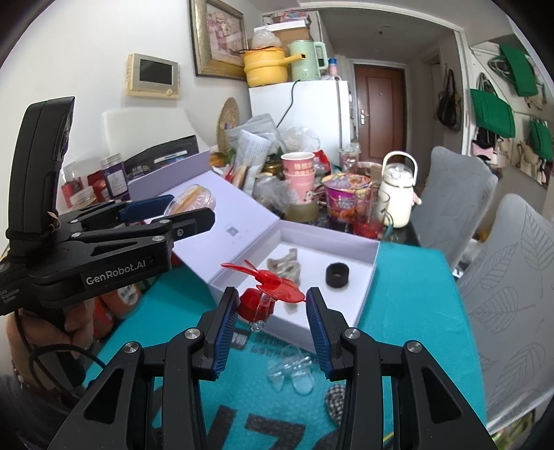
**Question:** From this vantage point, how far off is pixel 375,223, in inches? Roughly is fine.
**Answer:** Maybe 17 in.

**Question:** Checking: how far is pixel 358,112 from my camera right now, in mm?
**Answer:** Somewhere near 3097 mm.

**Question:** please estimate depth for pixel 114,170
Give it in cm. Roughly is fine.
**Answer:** 36 cm.

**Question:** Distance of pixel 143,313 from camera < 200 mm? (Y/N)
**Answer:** N

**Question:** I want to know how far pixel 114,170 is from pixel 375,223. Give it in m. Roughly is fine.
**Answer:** That's roughly 0.60 m.

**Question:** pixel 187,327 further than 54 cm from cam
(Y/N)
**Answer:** N

